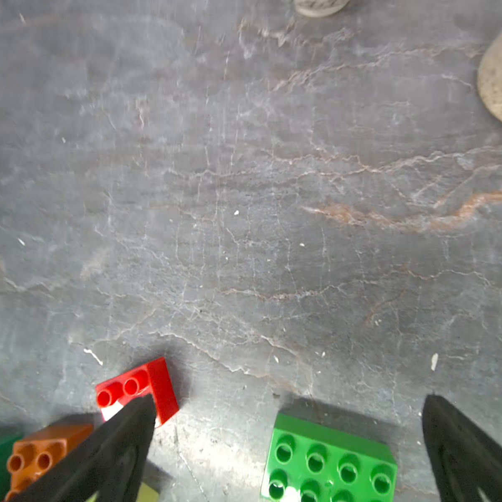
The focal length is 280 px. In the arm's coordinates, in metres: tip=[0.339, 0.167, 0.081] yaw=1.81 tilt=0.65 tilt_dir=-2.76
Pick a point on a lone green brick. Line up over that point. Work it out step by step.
Lone green brick: at (328, 456)
Where the gripper would land: (304, 366)
Offset right in the image: about 0.014 m
Offset up in the image: about -0.037 m
Image right, in the arm's axes = (cos(yaw), sin(yaw)) = (cos(1.81), sin(1.81)) = (-0.237, 0.972)
Image up, in the arm's axes = (-sin(yaw), cos(yaw)) = (-0.972, -0.237)
Move = offset right * image right + offset up * image up = 0.014 * (-0.237, 0.972) + (-0.037) * (-0.972, -0.237) = (0.033, 0.022) m
New position = tip + move = (0.339, 0.167) + (0.033, 0.022) = (0.372, 0.189) m
Length of the move = sqrt(0.033^2 + 0.022^2) = 0.040 m
Lined up already (within 0.02 m)? 0.040 >= 0.02, so no
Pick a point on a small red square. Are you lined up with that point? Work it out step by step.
Small red square: at (132, 384)
Where the gripper would land: (304, 366)
Offset right in the image: about -0.092 m
Offset up in the image: about -0.007 m
Image right, in the arm's axes = (cos(yaw), sin(yaw)) = (cos(1.81), sin(1.81)) = (-0.237, 0.972)
Image up, in the arm's axes = (-sin(yaw), cos(yaw)) = (-0.972, -0.237)
Move = offset right * image right + offset up * image up = -0.092 * (-0.237, 0.972) + (-0.007) * (-0.972, -0.237) = (0.029, -0.088) m
New position = tip + move = (0.339, 0.167) + (0.029, -0.088) = (0.368, 0.079) m
Length of the move = sqrt(0.029^2 + (-0.088)^2) = 0.093 m
Lined up (within 0.02 m)? 0.093 >= 0.02, so no
